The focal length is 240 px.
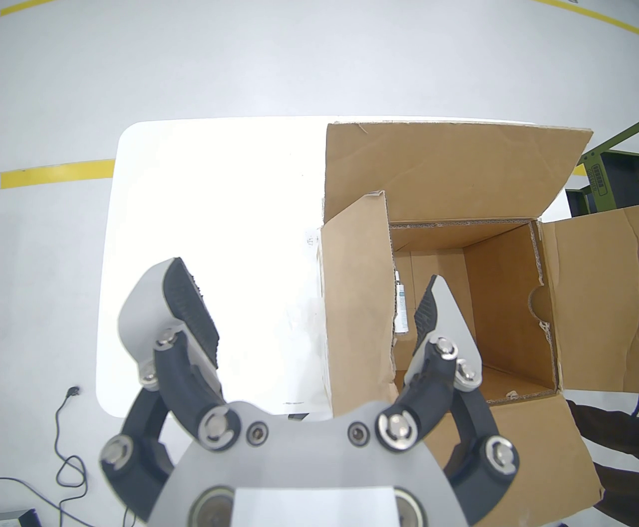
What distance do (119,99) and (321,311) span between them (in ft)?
2.212

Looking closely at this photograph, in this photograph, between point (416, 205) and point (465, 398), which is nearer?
point (465, 398)

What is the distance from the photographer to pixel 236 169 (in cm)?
49.2

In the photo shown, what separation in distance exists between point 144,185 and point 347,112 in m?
0.469

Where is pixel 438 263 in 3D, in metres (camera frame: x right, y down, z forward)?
(0.254, -0.005, 0.467)

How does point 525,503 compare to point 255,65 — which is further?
point 255,65

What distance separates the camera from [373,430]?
5.5 centimetres

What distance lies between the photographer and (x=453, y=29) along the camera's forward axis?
1.961 ft

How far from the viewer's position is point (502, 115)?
0.546 meters

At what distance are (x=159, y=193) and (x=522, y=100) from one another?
0.900 meters

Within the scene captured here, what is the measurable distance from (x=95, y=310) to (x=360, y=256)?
1.694 ft

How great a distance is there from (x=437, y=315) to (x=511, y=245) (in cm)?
36.7

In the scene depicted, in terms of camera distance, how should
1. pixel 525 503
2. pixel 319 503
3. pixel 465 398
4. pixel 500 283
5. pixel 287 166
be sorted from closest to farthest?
pixel 319 503 → pixel 465 398 → pixel 525 503 → pixel 500 283 → pixel 287 166

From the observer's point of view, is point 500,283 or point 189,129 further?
point 189,129

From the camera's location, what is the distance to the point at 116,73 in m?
0.537

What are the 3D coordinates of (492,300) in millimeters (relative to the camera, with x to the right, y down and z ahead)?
(317, 60, 401)

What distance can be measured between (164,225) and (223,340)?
25.6 centimetres

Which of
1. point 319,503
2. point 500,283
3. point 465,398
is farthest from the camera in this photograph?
point 500,283

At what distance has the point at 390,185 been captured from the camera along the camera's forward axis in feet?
0.885

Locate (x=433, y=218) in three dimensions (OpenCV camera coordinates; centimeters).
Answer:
(16.3, -6.2, 31.1)

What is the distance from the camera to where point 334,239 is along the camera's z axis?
271 mm

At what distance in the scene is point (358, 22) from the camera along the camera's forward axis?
1.930 feet

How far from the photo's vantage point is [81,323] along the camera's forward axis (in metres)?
0.433
